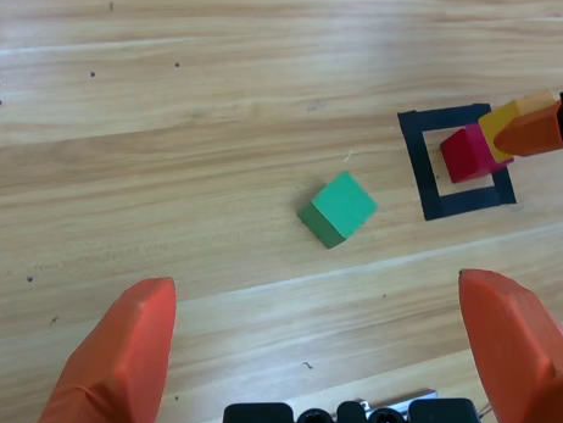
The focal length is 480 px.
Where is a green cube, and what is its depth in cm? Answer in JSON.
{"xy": [343, 206], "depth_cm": 36.9}
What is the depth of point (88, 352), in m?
0.10
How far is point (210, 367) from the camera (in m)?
0.36
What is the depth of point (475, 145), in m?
0.41
